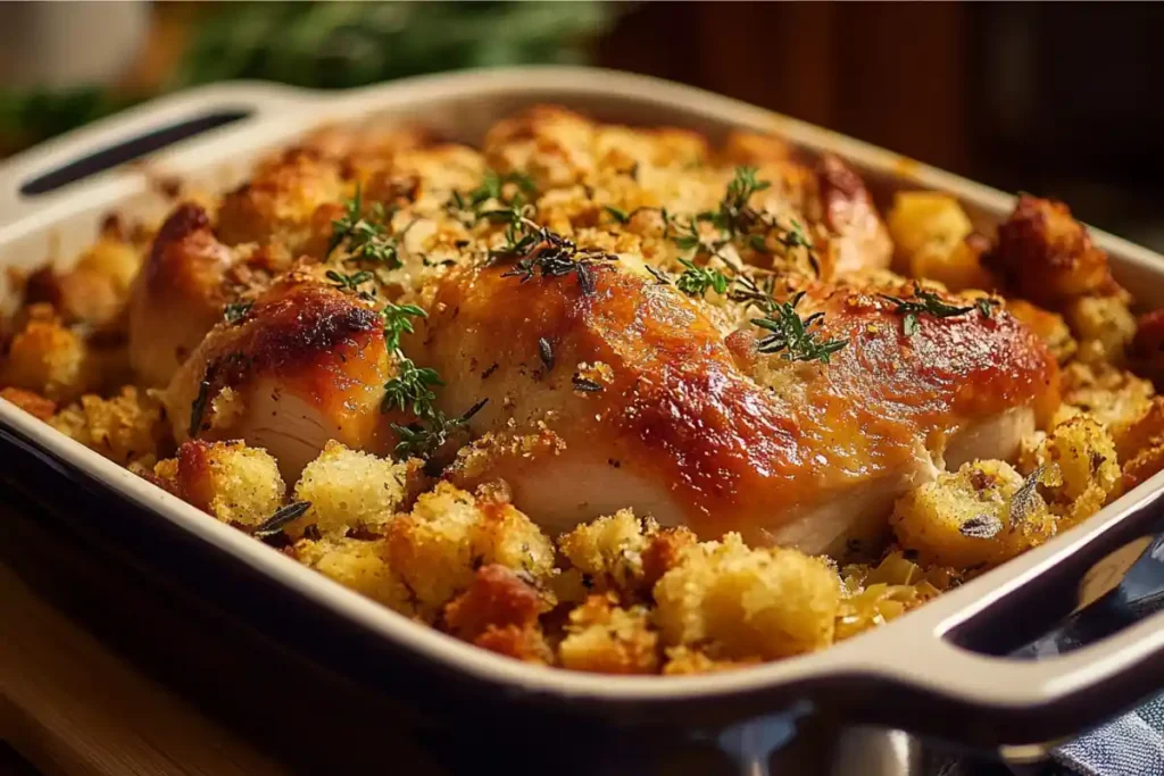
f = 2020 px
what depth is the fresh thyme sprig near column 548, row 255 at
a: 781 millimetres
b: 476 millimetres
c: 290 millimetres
b
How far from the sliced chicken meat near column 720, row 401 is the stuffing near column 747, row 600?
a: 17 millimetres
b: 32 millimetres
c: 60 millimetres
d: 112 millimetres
c
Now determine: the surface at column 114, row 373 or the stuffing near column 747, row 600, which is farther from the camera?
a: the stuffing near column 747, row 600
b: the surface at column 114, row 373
b
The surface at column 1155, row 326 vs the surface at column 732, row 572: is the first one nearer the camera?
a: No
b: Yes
a
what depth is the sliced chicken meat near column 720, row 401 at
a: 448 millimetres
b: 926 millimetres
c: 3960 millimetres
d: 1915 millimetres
a
